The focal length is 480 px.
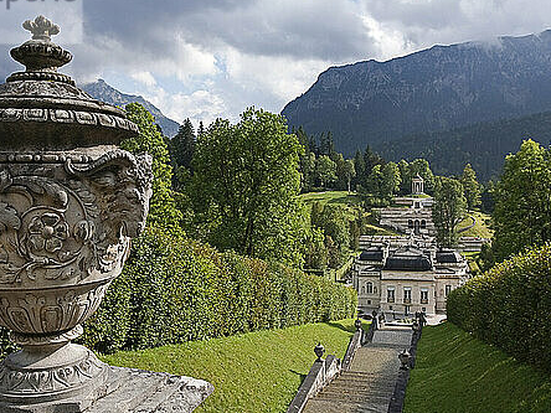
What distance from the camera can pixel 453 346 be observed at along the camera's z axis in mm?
19669

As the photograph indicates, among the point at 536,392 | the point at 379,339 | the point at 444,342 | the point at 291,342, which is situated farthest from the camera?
the point at 379,339

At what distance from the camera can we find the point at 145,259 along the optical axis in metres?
11.2

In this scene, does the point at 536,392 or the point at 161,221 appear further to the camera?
the point at 161,221

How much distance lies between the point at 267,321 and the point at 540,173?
671 inches

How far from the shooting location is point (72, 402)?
325 centimetres

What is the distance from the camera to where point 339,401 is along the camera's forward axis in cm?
1406

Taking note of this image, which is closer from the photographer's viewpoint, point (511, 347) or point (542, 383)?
point (542, 383)

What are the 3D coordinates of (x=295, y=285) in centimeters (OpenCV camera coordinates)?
(95, 372, 2252)

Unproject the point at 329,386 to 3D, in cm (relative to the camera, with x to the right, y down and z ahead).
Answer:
(175, 585, 1568)

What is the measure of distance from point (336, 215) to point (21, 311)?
71844 mm

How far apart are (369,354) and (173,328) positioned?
1440 cm

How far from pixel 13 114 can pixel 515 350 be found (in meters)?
12.4

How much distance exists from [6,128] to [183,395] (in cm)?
232

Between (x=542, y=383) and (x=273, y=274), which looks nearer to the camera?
(x=542, y=383)

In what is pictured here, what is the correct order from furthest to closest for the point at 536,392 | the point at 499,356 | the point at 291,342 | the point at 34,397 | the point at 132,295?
the point at 291,342
the point at 499,356
the point at 132,295
the point at 536,392
the point at 34,397

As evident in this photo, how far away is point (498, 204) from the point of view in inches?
1109

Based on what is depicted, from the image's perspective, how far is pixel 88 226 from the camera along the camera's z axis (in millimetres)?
3110

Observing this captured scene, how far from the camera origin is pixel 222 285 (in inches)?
599

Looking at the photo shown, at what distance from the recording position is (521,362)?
11.2 meters

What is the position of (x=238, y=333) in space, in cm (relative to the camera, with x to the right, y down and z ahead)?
(-126, 434, 1647)

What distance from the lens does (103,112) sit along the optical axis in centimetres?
329

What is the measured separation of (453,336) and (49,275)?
22296 millimetres
